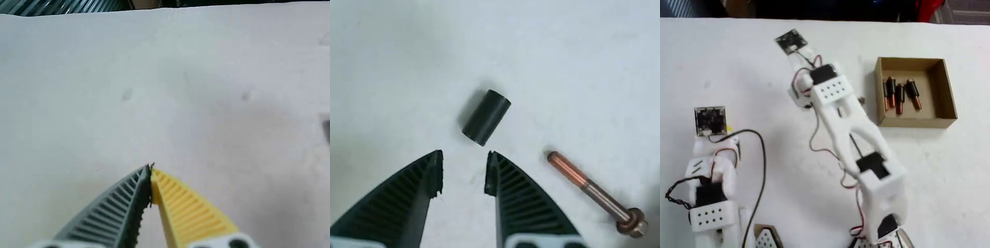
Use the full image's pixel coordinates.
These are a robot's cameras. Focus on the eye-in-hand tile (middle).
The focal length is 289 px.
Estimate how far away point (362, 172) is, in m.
0.197
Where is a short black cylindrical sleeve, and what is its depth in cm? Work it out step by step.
Position in the image: (486, 118)
Opposite edges: (471, 139), (500, 95)
Size in the image = √((500 − 471)² + (139 − 95)²) = 53 px
Actual size ≈ 3.4 cm
Depth = focal length × actual size ÷ size in the image = 289 × 3.4 ÷ 53 = 18.5 cm
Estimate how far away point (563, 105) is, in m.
0.199
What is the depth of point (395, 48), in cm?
19.6
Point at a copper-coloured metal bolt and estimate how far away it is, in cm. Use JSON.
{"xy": [596, 192], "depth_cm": 19.0}
